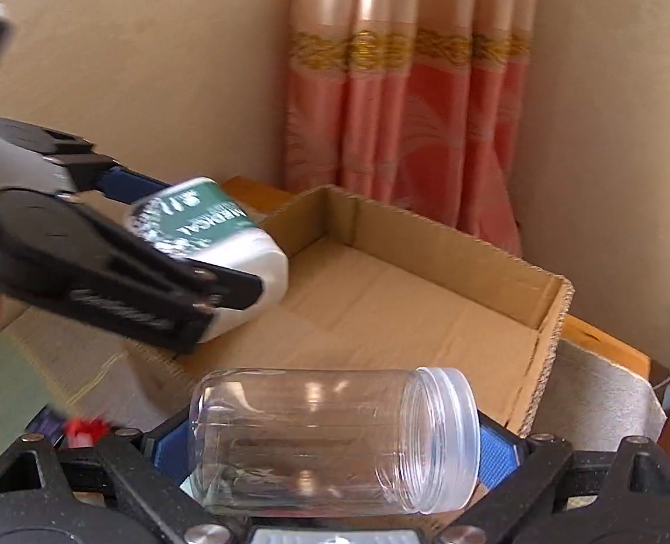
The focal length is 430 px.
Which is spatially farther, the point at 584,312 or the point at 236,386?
the point at 584,312

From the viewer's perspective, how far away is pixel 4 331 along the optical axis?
13.50 inches

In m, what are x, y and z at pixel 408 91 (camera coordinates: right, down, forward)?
(0.119, -0.298, 0.664)

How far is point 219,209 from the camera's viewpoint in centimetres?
22.0

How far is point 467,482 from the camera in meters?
0.104

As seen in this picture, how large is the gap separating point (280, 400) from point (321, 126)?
0.513 m

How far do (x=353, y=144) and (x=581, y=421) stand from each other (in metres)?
0.434

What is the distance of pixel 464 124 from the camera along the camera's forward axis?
654mm

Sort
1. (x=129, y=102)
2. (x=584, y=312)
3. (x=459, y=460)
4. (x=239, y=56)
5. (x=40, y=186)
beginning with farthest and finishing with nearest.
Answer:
(x=584, y=312)
(x=239, y=56)
(x=129, y=102)
(x=40, y=186)
(x=459, y=460)

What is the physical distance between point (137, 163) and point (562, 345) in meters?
0.488

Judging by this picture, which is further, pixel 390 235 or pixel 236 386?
pixel 390 235

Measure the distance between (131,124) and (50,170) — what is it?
1.012ft

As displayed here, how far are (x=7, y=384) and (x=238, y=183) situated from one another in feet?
1.230

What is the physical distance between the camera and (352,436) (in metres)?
0.108

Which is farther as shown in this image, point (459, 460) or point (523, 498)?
point (459, 460)

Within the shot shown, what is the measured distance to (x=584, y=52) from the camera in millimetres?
750

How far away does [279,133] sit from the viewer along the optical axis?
63.5 cm

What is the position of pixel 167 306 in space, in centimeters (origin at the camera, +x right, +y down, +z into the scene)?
(-5.1, 1.0, 12.4)

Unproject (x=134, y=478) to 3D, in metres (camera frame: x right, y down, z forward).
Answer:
(-0.037, 0.037, 0.067)

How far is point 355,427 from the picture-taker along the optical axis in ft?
0.358

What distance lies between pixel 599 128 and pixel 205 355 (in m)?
0.948

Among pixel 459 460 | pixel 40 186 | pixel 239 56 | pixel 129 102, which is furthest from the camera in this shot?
pixel 239 56

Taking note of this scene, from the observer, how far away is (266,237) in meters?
0.209
